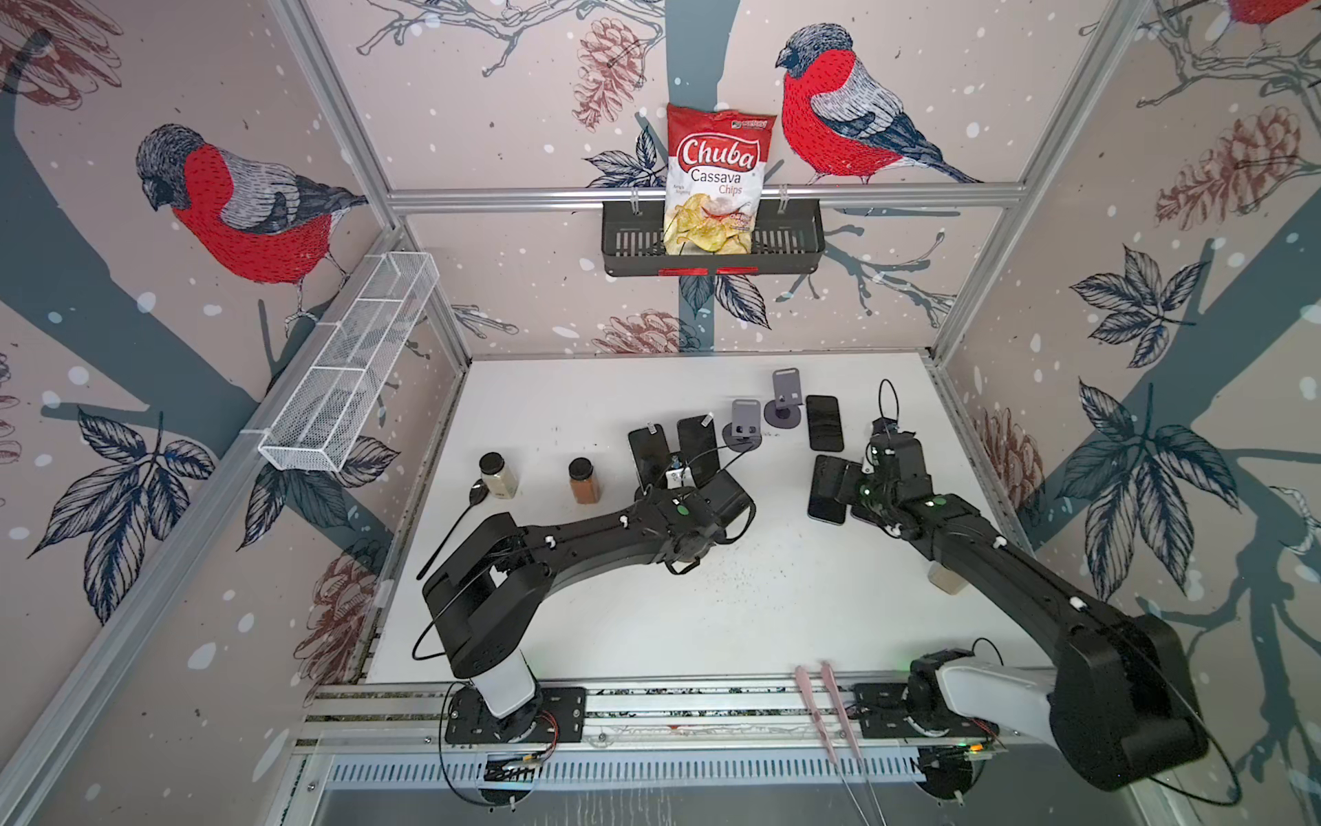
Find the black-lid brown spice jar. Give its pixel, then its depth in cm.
(581, 469), 90.8 cm
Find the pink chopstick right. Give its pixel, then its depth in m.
(830, 672), 0.794 m
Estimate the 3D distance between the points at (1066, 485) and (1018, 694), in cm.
50.4
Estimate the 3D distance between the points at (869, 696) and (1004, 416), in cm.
63.5
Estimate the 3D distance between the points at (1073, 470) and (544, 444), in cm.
98.9
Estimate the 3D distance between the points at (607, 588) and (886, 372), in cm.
82.1
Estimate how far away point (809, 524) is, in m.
0.952
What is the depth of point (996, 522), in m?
0.956
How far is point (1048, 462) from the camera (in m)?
0.932
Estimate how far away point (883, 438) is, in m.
0.710
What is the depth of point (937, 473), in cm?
102.3
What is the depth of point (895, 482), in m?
0.666
